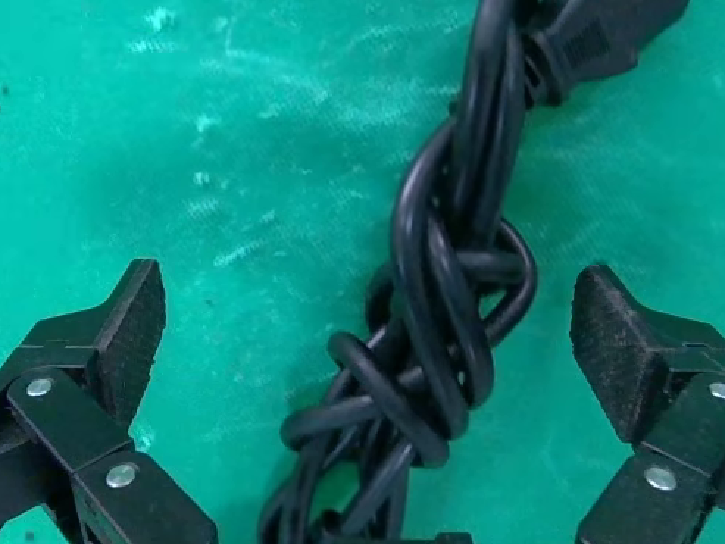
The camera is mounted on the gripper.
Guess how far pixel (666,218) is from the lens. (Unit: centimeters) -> 17.3 cm
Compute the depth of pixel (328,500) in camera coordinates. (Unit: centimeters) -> 18.9 cm
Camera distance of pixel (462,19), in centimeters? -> 16.1 cm
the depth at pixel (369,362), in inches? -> 5.9 in
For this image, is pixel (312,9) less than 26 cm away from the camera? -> Yes
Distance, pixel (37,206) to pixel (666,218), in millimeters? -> 174 mm
